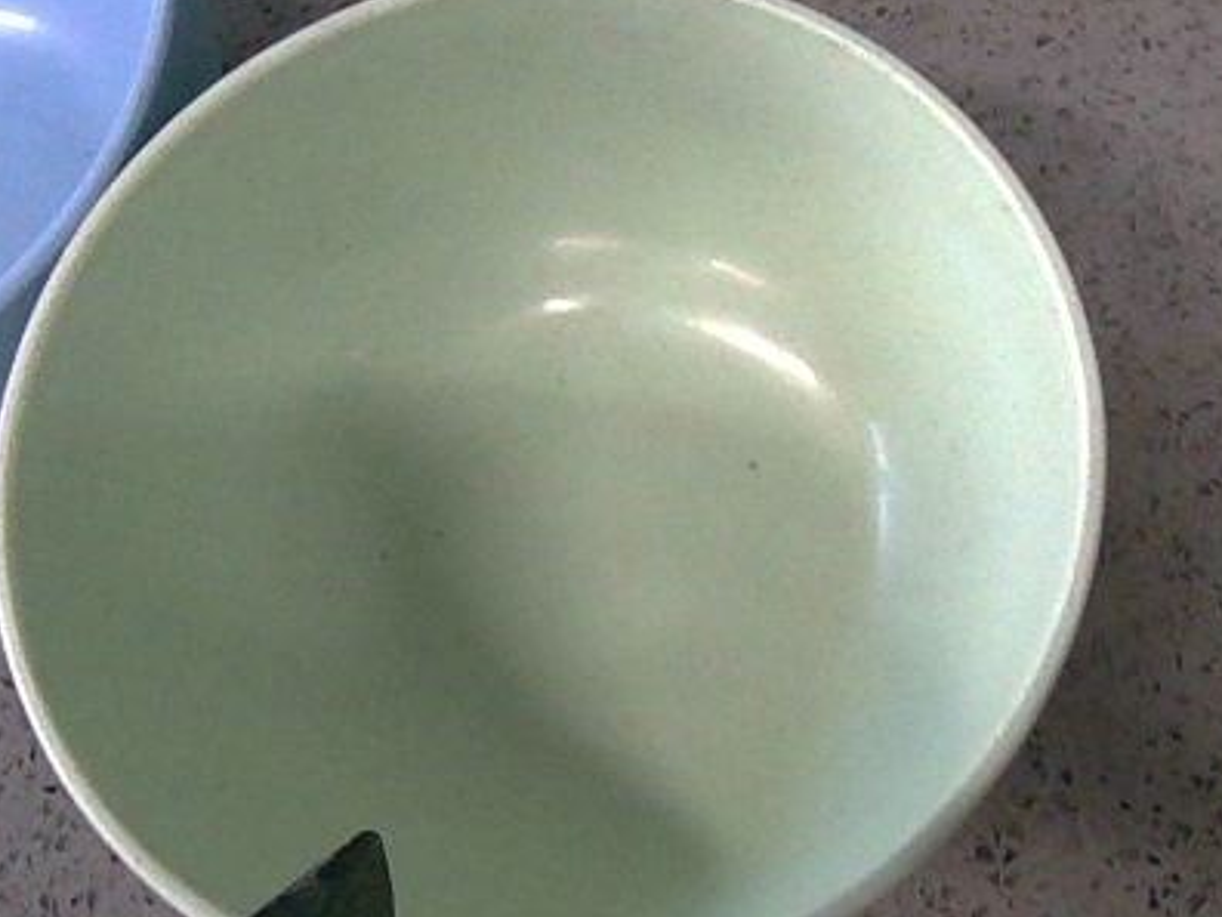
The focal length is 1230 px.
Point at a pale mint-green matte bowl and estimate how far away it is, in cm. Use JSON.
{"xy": [550, 439], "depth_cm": 20.4}
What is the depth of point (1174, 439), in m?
0.202
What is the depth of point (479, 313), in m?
0.199
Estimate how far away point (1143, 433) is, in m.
0.202
